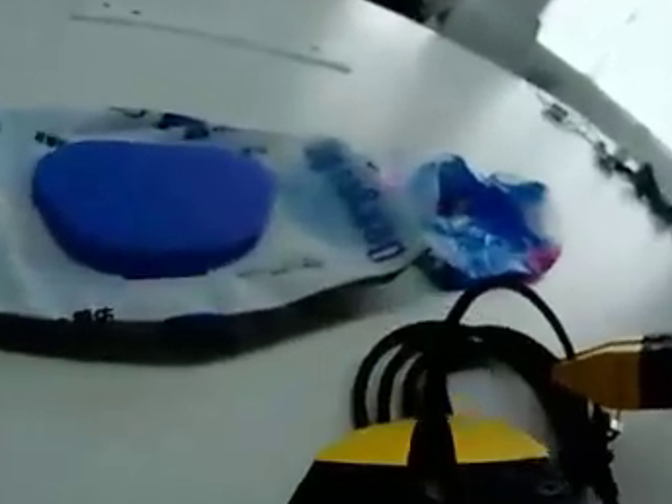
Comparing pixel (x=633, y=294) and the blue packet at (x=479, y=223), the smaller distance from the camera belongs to the blue packet at (x=479, y=223).
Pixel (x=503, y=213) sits 10.4 inches from the camera.
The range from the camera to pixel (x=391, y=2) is 87.3 inches.
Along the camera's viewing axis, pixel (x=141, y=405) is 4.3 inches out.
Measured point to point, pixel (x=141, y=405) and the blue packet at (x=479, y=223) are 8.6 inches apart.
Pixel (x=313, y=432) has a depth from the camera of 5.0 inches.
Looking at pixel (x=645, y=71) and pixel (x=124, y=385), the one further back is pixel (x=645, y=71).
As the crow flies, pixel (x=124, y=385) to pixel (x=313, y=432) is 2.5 inches.
